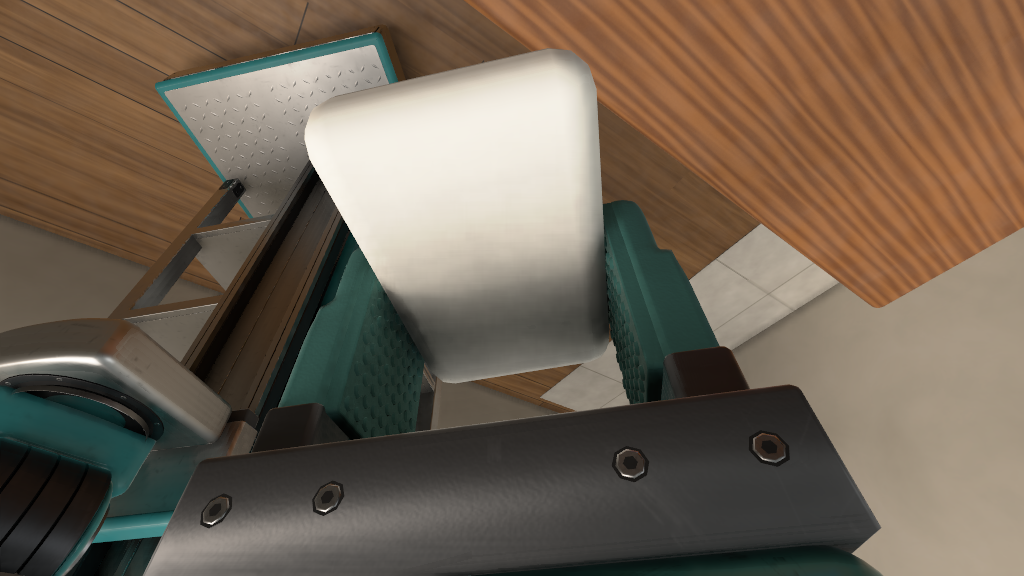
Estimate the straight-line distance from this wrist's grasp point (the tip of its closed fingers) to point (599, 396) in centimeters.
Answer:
219.9

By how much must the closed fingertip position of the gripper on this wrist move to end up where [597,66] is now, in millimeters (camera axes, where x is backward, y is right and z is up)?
(-313, 88, 218)

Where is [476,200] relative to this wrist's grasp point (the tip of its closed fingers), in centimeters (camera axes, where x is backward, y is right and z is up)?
(4.2, -0.5, 1.4)

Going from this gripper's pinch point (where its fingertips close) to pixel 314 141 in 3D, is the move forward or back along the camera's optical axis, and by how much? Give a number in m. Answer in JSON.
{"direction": "back", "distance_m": 0.050}

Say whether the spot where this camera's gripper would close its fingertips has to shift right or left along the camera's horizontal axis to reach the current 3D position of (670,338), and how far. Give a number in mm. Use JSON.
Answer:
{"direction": "right", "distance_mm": 31}

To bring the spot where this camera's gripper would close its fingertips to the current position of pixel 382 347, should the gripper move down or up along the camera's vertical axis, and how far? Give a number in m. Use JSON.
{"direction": "down", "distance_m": 0.019}

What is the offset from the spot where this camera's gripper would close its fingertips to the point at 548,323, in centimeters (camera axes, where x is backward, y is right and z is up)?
(1.3, 1.2, -1.4)

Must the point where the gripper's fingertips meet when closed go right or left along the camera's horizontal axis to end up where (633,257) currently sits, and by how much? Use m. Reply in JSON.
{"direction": "right", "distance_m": 0.029}

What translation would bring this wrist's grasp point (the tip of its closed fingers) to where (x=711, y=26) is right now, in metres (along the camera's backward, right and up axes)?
(-0.291, 0.192, 0.245)

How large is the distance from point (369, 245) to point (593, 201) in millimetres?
49

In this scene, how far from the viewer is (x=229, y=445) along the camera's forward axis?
19.28 inches

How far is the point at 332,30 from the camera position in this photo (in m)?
1.08

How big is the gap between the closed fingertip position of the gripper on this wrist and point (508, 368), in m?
0.03

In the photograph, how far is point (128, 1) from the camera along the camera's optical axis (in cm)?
102.8

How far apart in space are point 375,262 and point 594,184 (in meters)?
0.05

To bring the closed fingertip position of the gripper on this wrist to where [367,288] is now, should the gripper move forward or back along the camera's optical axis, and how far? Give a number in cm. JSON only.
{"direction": "back", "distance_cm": 2.3}

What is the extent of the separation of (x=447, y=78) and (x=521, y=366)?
0.267 ft

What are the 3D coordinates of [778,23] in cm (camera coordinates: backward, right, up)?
(-42.2, 25.3, 25.1)

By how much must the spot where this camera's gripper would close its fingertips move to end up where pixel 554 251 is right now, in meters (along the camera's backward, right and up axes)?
(0.031, 0.012, 0.004)

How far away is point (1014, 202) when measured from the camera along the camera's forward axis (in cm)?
57.0
